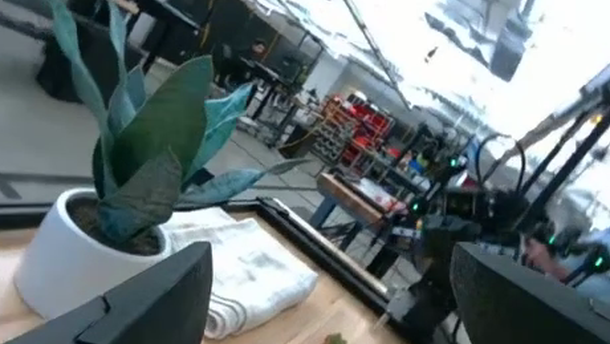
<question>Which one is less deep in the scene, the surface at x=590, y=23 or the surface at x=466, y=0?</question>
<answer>the surface at x=590, y=23</answer>
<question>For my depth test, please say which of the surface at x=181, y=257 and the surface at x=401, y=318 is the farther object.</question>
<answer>the surface at x=401, y=318</answer>
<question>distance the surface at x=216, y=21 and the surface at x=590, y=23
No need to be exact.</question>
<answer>approximately 3.5 m</answer>
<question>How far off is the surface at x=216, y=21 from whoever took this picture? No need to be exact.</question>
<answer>approximately 4.7 m</answer>
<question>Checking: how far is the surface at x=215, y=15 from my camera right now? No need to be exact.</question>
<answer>approximately 4.6 m</answer>
